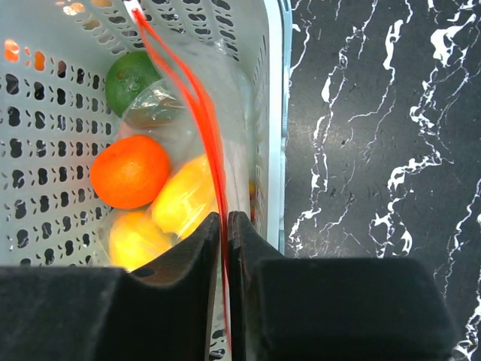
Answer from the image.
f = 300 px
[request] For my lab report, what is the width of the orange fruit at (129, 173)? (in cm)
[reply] 7.6 cm
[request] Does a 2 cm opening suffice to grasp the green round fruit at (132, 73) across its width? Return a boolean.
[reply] False
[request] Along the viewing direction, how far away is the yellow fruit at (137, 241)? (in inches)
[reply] 11.1 in
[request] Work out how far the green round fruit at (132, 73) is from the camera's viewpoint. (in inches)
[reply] 11.1 in
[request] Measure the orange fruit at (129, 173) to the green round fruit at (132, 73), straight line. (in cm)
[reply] 9.8 cm
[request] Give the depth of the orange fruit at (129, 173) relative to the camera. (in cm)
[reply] 27.0 cm
